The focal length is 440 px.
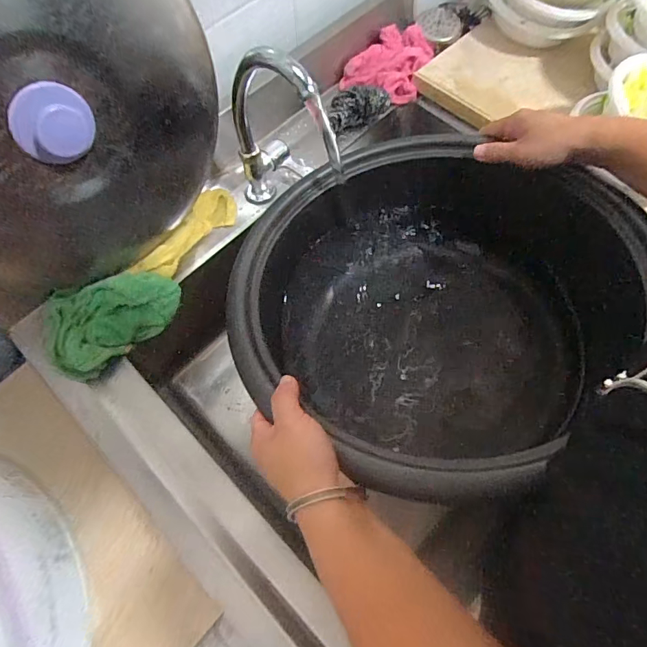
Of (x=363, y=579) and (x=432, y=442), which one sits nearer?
(x=363, y=579)

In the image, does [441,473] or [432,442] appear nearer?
[441,473]

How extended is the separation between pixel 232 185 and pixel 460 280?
31.6cm

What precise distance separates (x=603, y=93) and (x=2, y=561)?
72.1 centimetres

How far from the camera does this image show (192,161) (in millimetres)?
476

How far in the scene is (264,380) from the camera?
0.35m

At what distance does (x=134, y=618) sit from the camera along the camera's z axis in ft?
1.26

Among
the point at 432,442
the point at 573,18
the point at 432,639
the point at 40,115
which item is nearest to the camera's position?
the point at 432,639

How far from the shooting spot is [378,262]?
527 millimetres

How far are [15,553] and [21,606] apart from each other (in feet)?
0.12

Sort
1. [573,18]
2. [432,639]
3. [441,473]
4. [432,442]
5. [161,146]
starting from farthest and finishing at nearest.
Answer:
1. [573,18]
2. [432,442]
3. [161,146]
4. [441,473]
5. [432,639]

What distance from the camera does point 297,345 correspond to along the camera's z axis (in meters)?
0.52

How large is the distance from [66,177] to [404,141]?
333 mm

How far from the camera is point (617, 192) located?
1.310ft

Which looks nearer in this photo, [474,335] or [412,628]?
[412,628]

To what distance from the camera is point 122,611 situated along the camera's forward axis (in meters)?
0.39

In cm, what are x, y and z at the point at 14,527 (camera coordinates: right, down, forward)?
(-22.8, 15.1, 32.5)

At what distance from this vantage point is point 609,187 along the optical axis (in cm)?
40.2

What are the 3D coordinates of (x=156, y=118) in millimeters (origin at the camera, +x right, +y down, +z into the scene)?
(-158, -195, 418)

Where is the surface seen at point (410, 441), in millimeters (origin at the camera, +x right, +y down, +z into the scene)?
(96, 130, 484)

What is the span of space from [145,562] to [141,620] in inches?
1.77

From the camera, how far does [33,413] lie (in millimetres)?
469

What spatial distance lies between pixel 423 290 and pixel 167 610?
0.41 metres
